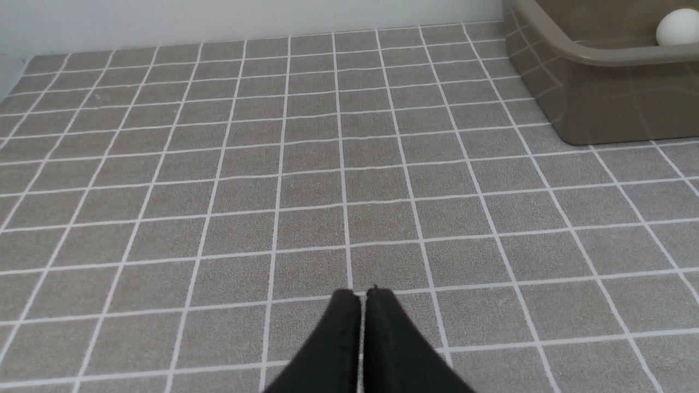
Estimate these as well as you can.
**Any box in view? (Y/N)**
Y

